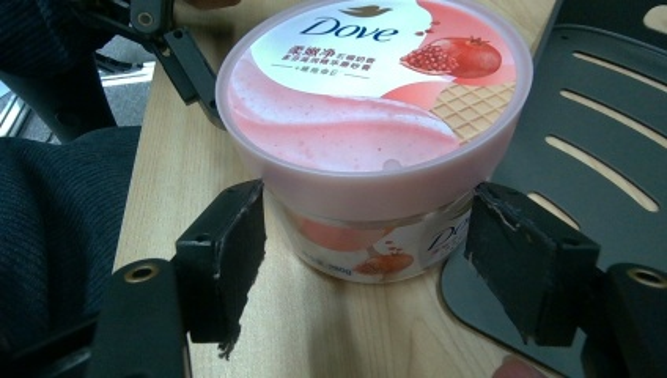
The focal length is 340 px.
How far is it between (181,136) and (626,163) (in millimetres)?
236

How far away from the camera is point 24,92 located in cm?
31.1

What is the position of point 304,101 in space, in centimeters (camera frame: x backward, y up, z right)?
(-8.6, 2.2, -0.7)

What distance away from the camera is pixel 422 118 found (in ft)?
0.258

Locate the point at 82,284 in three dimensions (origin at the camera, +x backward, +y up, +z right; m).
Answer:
(-0.181, -0.051, -0.133)

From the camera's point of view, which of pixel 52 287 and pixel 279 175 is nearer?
pixel 279 175

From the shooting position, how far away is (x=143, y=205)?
169mm

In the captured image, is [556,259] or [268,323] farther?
[268,323]

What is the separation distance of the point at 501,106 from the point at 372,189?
3.6 centimetres

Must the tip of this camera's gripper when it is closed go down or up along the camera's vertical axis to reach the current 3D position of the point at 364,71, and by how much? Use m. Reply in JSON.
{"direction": "up", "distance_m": 0.037}

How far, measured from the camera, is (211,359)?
129 mm

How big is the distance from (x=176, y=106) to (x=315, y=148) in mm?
165

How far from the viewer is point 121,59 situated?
1.180m

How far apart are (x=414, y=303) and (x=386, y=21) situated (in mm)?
105

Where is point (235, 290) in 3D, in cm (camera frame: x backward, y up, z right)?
(-7.2, -2.1, -2.1)

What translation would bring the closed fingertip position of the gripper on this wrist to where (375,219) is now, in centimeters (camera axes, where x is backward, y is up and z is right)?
(3.0, -0.1, 0.1)

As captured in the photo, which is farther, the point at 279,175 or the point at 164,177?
the point at 164,177

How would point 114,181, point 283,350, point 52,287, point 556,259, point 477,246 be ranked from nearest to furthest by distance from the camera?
point 556,259 → point 477,246 → point 283,350 → point 52,287 → point 114,181

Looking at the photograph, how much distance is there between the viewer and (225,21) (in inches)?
10.09

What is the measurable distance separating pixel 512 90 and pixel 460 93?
12mm

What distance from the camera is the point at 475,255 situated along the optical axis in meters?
0.090

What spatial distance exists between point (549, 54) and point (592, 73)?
0.088 ft

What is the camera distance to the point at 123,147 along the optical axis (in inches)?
9.28

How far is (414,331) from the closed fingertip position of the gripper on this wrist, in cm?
5.8

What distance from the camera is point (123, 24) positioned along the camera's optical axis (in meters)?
0.126

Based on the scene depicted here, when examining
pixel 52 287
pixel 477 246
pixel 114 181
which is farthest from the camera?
pixel 114 181

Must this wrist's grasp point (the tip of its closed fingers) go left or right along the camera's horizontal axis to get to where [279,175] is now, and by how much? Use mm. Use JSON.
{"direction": "left", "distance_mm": 21}
